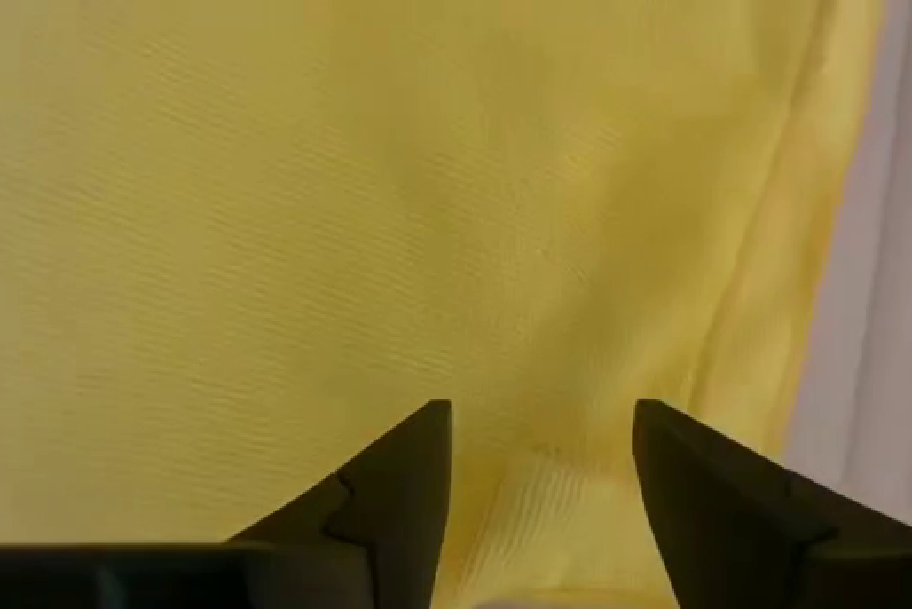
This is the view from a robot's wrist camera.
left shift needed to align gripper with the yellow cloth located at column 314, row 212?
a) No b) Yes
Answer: b)
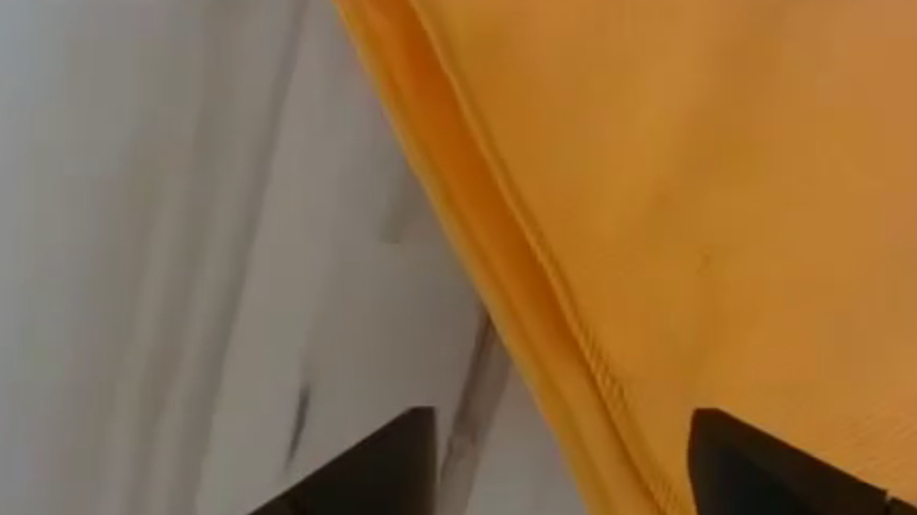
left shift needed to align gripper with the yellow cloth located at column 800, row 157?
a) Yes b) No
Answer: b)
